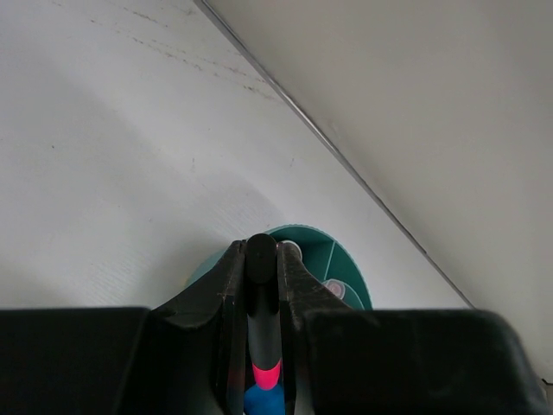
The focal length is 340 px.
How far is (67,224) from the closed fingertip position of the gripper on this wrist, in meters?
0.173

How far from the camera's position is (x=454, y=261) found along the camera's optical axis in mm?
581

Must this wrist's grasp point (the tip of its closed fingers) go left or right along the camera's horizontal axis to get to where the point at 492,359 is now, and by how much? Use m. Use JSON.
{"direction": "right", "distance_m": 0.025}

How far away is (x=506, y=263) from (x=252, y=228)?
1.446ft

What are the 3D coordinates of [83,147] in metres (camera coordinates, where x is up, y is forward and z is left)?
(0.050, 0.261, 0.152)

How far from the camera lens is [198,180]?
0.319 meters

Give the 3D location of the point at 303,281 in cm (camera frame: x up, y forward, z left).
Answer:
(-2.0, 9.7, -0.7)

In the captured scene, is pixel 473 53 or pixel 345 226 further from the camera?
pixel 345 226

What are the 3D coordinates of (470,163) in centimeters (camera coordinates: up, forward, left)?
(6.2, 43.0, -24.5)

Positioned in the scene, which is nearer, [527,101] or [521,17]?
[521,17]

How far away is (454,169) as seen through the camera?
444 mm

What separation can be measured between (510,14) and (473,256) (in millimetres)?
372

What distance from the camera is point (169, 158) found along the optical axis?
0.306 meters

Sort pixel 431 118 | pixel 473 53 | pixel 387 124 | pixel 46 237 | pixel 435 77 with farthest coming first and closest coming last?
pixel 387 124, pixel 431 118, pixel 435 77, pixel 473 53, pixel 46 237

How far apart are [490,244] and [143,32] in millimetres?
544

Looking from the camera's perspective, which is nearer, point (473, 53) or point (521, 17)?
point (521, 17)

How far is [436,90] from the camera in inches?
14.86

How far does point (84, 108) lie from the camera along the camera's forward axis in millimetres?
268

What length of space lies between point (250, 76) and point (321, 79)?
92mm

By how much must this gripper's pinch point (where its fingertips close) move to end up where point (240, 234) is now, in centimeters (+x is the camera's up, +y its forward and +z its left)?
(-0.6, 18.4, 3.2)

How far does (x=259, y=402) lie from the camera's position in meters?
0.211

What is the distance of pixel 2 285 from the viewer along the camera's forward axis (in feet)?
0.688

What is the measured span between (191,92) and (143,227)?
15.0 centimetres

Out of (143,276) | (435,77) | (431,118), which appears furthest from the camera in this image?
(431,118)

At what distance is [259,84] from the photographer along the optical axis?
16.04 inches

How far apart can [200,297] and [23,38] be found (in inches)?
11.26

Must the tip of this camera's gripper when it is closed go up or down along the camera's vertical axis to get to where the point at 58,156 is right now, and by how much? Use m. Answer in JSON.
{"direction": "up", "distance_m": 0.057}
